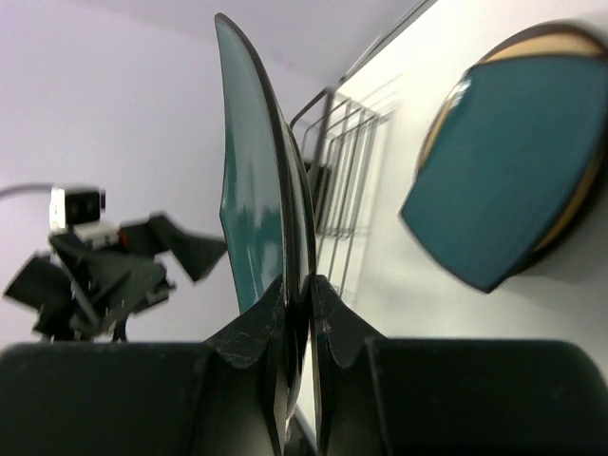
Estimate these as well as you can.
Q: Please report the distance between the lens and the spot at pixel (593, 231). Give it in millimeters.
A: 258 millimeters
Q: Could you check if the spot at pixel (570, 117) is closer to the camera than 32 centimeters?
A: yes
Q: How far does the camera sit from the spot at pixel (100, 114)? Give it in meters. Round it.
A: 0.79 meters
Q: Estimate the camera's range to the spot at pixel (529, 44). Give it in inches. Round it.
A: 12 inches
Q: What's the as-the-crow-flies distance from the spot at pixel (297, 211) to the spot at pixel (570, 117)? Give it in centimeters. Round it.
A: 22 centimeters
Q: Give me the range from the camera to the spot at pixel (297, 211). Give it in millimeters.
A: 131 millimeters
